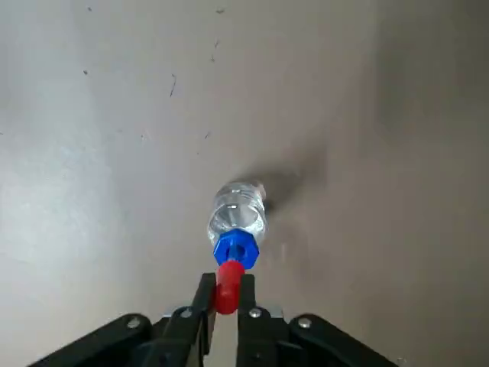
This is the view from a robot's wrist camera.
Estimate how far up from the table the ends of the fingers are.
17.8 centimetres
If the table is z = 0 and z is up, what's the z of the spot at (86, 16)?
0.0 centimetres
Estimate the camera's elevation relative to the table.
30.8 centimetres
